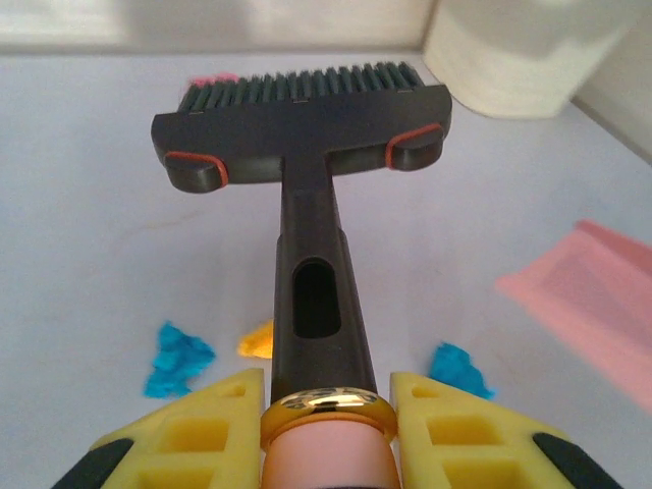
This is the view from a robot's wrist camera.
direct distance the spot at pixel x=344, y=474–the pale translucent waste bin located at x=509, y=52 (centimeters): 56.6
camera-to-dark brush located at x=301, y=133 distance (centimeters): 17.6
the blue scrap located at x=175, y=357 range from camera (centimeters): 26.2
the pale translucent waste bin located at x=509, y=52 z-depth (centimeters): 50.2
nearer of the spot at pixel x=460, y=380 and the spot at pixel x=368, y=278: spot at pixel x=460, y=380
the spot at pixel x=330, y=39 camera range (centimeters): 63.1
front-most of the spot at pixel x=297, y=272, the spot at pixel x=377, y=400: spot at pixel x=377, y=400
